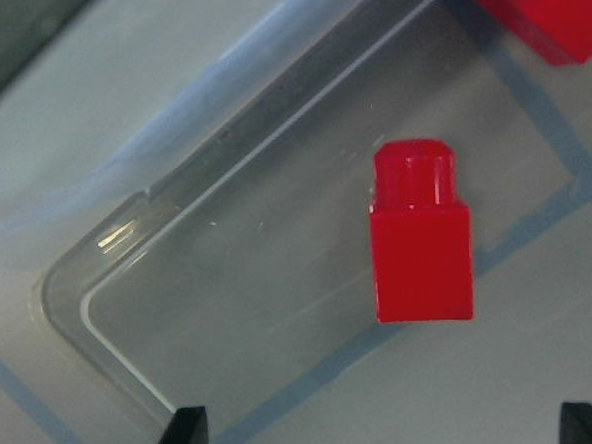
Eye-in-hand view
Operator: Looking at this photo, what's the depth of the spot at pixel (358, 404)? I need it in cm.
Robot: 23.3 cm
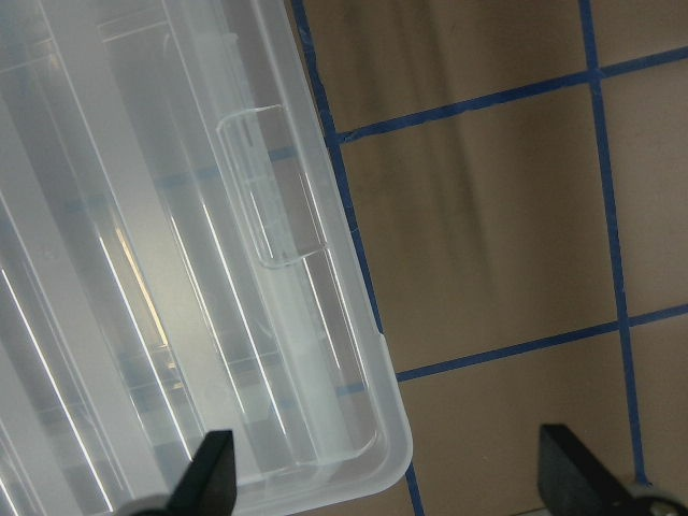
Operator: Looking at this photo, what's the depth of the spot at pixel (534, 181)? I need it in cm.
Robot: 45.8 cm
